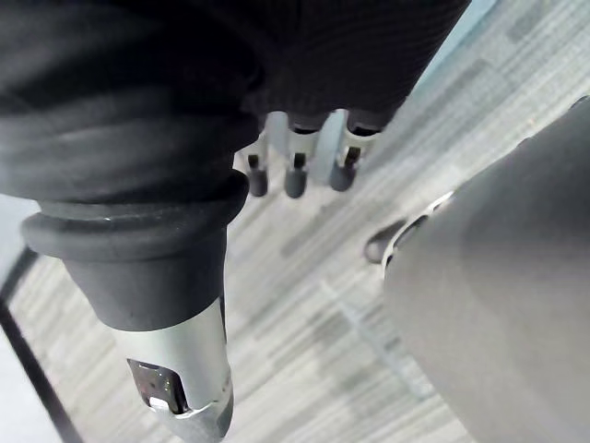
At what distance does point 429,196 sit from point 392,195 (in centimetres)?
6.8

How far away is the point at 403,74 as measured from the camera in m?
0.07

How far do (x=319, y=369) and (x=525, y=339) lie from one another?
0.61 metres

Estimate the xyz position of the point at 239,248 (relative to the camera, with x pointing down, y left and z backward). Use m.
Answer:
(0.039, 0.119, -0.682)

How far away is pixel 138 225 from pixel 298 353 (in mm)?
688

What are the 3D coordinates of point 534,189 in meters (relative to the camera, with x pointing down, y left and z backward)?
(-0.020, -0.112, -0.126)

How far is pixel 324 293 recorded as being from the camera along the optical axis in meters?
0.64

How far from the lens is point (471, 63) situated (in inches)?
20.25

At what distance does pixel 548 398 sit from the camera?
11.4 centimetres

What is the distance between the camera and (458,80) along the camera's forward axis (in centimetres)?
52.2

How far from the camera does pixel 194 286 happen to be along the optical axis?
2.45 inches

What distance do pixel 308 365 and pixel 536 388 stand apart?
23.86 inches

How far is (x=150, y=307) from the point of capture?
2.42 inches

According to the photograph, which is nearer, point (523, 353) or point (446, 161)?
point (523, 353)

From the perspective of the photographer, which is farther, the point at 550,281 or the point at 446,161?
the point at 446,161

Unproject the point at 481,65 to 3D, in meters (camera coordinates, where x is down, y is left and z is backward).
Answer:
(-0.311, -0.360, -0.511)

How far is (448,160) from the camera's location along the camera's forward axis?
540 mm

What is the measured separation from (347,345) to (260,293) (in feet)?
0.77

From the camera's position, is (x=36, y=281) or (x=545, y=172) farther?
(x=36, y=281)

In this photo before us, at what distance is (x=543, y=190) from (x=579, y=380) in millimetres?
76

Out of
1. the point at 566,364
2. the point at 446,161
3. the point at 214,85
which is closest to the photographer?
the point at 214,85

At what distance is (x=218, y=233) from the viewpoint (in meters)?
0.06

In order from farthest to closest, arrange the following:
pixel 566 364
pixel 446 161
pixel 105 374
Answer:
pixel 105 374
pixel 446 161
pixel 566 364
